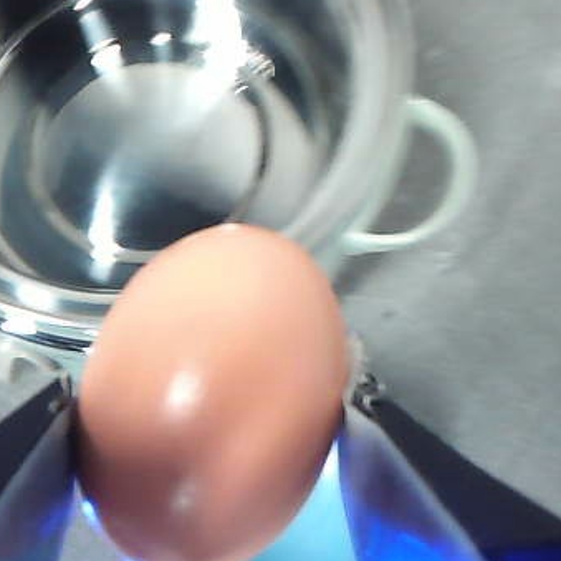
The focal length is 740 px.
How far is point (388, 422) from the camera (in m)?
0.12
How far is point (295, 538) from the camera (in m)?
0.38
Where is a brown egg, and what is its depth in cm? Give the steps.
Location: (215, 376)
Edge pixels: (93, 351), (329, 449)
Size in pixels = √((329 - 93)² + (449 - 351)²) = 256 px
Actual size ≈ 4.2 cm
Depth = focal length × actual size / size in pixels = 740 × 4.2 / 256 = 12.1 cm
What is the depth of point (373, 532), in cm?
11.5
